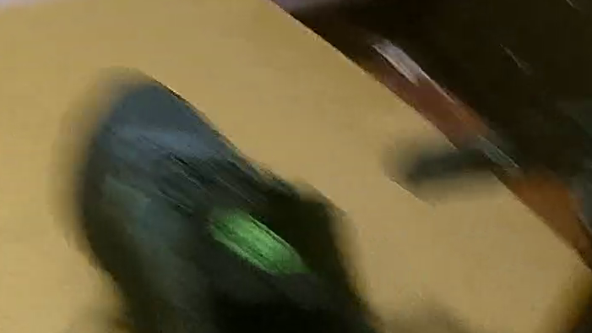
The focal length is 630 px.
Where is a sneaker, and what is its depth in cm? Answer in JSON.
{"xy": [220, 253], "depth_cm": 27.4}
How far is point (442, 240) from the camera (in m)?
0.47
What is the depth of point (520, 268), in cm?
48.0
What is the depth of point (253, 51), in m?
0.57
